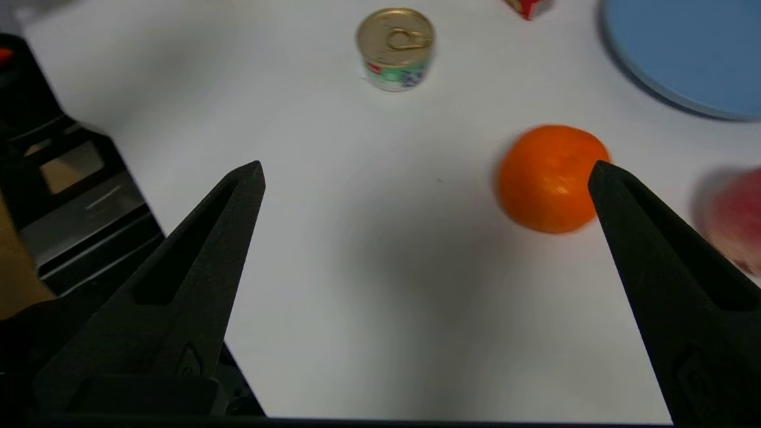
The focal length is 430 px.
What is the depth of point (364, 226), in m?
0.33
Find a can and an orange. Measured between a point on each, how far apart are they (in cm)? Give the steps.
Can: at (395, 48), depth ~ 35.1 cm
Orange: at (550, 177), depth ~ 26.3 cm
Difference in the image plane ~ 14.4 cm
Depth difference = 35.1 - 26.3 = 8.8 cm
Straight-line distance = sqrt(difference in the image plane**2 + depth difference**2) = sqrt(14.4**2 + 8.8**2) = 16.9 cm
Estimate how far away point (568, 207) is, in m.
0.27
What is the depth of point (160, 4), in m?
0.44
